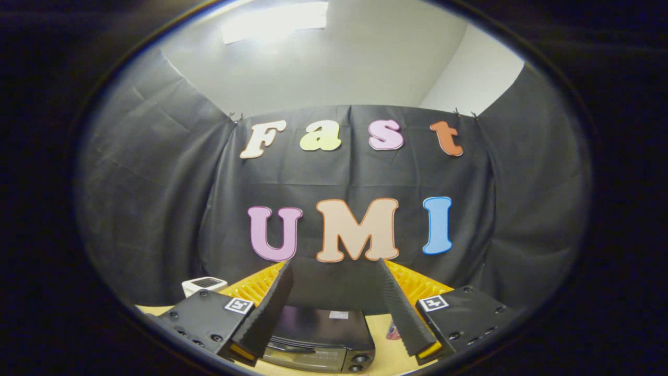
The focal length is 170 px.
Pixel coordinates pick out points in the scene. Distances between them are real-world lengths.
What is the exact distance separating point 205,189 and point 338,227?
0.82 m

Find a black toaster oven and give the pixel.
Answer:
(323, 334)

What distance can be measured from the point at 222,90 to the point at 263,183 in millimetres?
2343

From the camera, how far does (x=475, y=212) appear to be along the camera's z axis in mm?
635

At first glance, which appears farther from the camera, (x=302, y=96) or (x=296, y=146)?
(x=302, y=96)

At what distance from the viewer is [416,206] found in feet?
2.27

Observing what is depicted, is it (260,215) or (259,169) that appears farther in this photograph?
(259,169)

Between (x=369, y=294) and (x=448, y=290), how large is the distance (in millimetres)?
670

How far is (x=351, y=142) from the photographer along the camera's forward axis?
0.85 meters

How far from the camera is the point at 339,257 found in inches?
25.76

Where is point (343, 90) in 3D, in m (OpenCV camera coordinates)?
(0.077, -1.643, 1.921)

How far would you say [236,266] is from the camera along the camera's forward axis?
0.68 meters

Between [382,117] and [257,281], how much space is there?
3.525 ft

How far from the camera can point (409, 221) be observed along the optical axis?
2.218 ft

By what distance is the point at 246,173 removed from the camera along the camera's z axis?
86.1 centimetres

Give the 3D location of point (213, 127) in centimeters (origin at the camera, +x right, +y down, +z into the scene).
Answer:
(-85.8, -53.6, 85.4)

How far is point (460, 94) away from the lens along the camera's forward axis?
1080 millimetres
